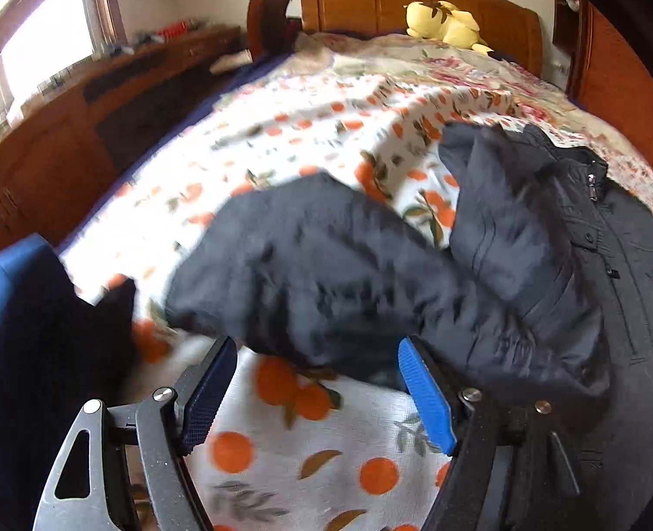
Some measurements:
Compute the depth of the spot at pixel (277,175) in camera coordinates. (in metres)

0.24 m

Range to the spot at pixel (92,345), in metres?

0.10 m

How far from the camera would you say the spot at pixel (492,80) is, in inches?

24 in

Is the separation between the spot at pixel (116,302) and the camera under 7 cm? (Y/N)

N

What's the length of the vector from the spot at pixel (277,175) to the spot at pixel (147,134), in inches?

37 in

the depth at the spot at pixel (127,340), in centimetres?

13 cm

